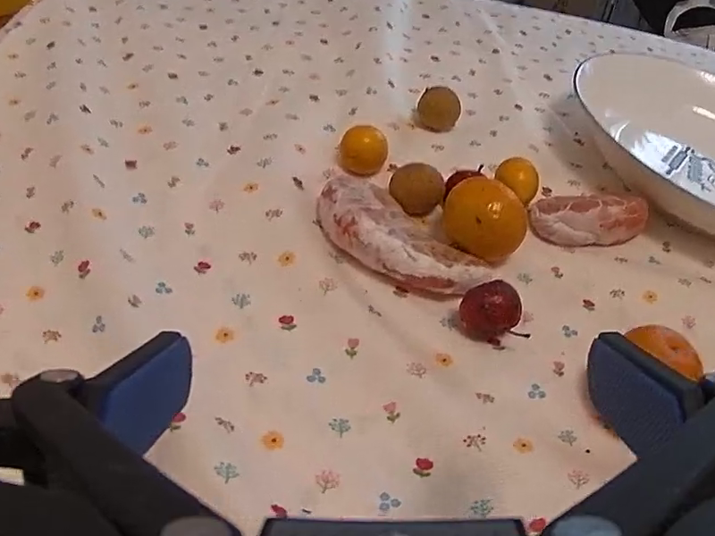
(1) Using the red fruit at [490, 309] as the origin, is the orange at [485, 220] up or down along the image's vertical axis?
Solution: up
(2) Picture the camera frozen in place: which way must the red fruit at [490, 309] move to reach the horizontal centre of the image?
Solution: left
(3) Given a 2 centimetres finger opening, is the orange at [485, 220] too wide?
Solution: yes
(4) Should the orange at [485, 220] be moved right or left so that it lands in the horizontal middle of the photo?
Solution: left
